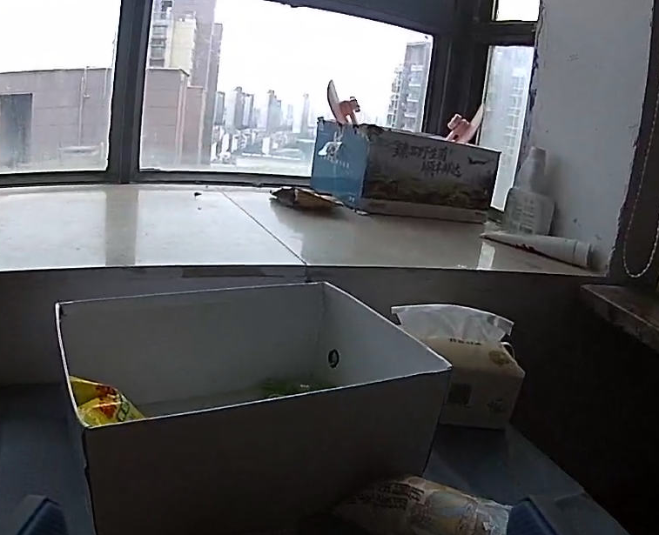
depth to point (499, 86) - 1.16 m.
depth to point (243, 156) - 1.15 m.
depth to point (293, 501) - 0.38 m.
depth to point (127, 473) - 0.30 m.
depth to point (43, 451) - 0.41 m.
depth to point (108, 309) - 0.46 m.
